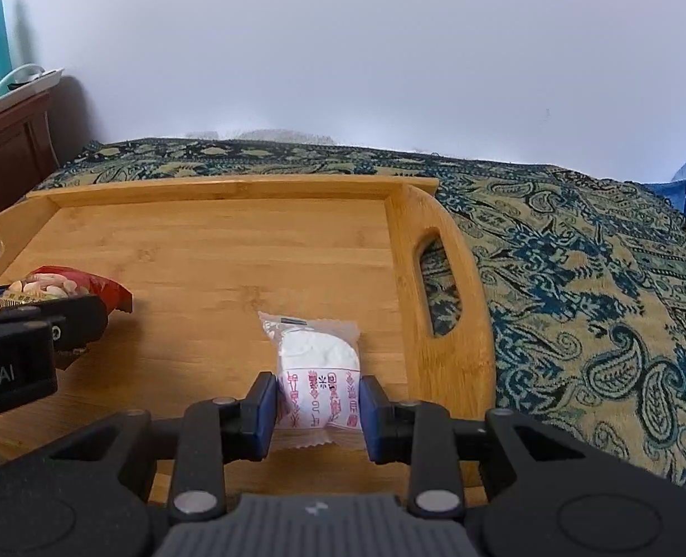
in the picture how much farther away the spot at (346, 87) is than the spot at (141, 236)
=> 20.8 cm
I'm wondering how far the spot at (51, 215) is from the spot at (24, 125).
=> 23.7 cm
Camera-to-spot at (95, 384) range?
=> 18.0 cm
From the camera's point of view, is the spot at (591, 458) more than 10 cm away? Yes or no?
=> no
